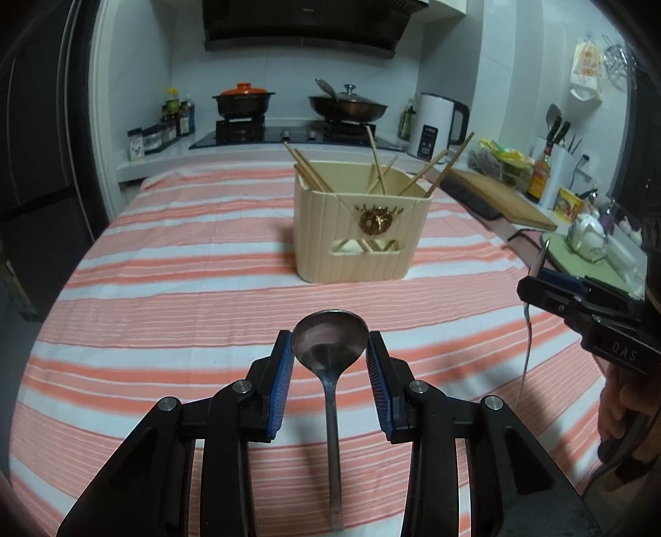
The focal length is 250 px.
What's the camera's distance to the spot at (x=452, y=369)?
The z-distance from the camera to the spot at (x=452, y=369) is 24.2cm.
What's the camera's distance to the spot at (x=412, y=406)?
The z-distance from the camera to the spot at (x=412, y=406) is 7.6cm.
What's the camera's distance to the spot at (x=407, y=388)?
The z-distance from the camera to the spot at (x=407, y=388) is 8.3cm.
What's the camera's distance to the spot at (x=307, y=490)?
The z-distance from the camera to the spot at (x=307, y=490) is 14.3cm.
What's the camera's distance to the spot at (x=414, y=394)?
The z-distance from the camera to the spot at (x=414, y=394) is 7.9cm.
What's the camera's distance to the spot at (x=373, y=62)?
The z-distance from the camera to the spot at (x=373, y=62) is 95.2cm.
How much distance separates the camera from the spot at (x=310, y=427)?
In this image, the depth of the spot at (x=310, y=427) is roughly 18.8cm.
